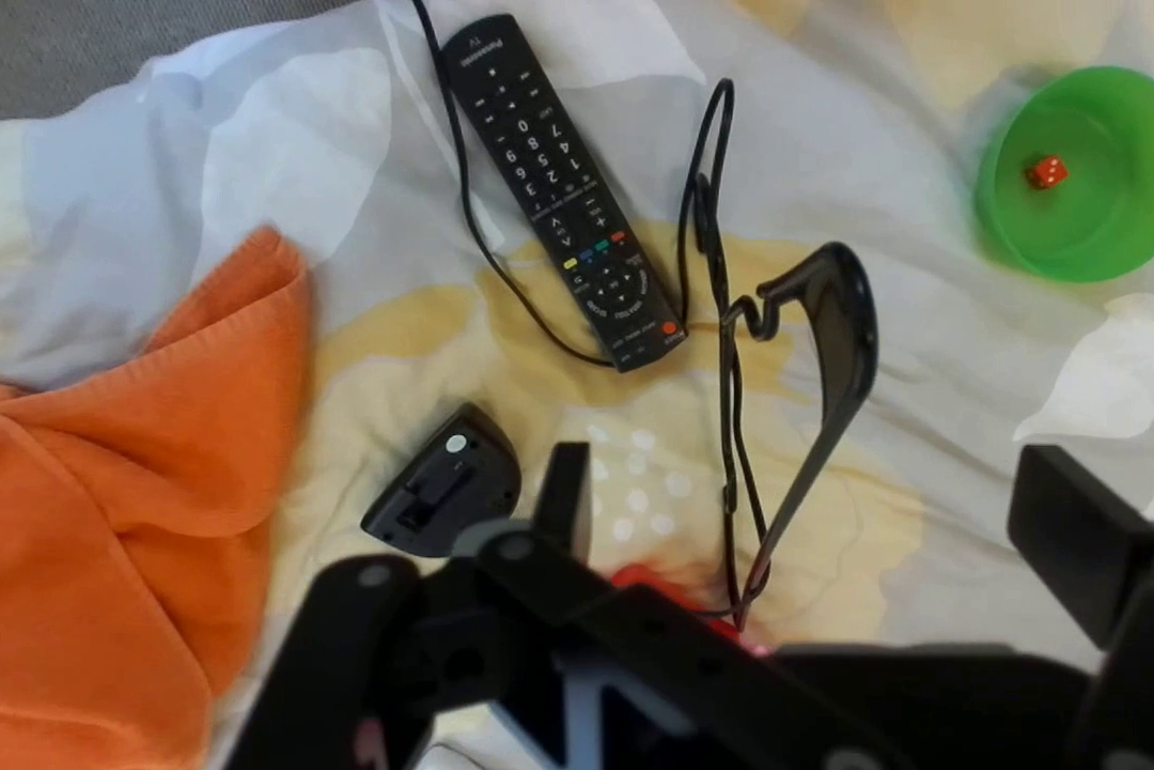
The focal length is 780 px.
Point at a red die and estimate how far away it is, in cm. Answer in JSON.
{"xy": [1046, 174], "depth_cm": 46.2}
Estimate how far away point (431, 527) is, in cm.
49.0
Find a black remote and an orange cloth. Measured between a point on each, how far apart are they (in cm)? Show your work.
Black remote: pixel (500, 87), depth: about 43.3 cm
Orange cloth: pixel (125, 466), depth: about 45.0 cm
Offset in the image plane: about 30.4 cm
Depth offset = 45.0 - 43.3 = 1.7 cm
Total distance = sqrt(offset in the image plane^2 + depth offset^2) = sqrt(30.4^2 + 1.7^2) = 30.4 cm
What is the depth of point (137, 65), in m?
1.029
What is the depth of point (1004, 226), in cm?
47.8
